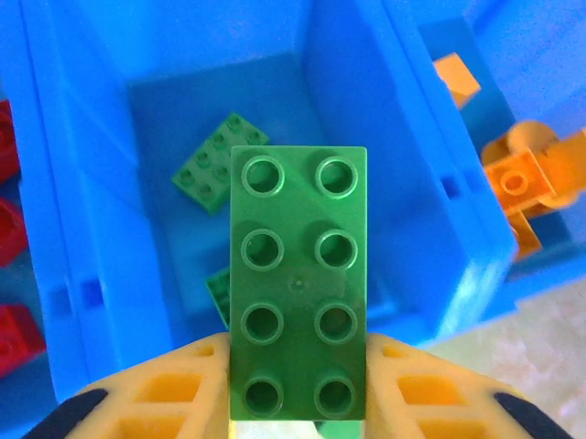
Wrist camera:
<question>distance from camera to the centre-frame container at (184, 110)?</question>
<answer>25.9 cm</answer>
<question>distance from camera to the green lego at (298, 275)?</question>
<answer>8.1 cm</answer>
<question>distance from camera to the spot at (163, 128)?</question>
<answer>25.5 cm</answer>
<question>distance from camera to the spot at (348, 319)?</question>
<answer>8.1 cm</answer>
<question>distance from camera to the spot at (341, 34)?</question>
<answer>19.3 cm</answer>
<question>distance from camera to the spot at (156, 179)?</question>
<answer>24.4 cm</answer>
